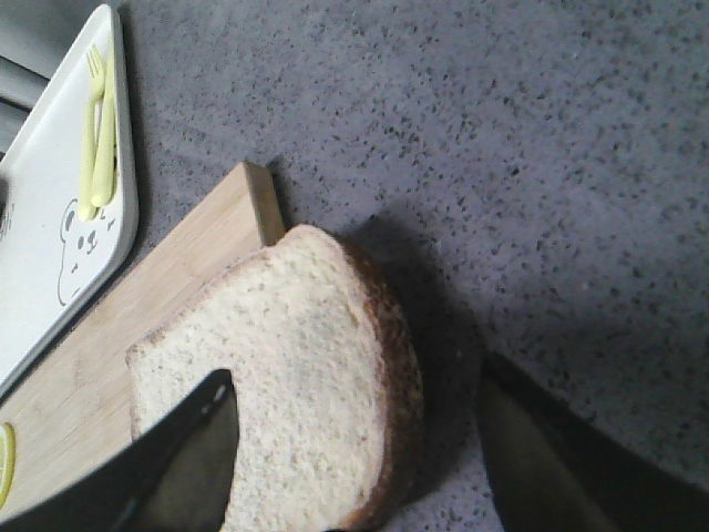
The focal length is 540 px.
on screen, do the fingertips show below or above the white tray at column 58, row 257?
below
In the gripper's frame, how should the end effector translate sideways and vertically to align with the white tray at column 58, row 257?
23.4 centimetres left, then 8.3 centimetres down
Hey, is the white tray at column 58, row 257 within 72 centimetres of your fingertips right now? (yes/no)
yes
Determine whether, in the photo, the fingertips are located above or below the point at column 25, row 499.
above
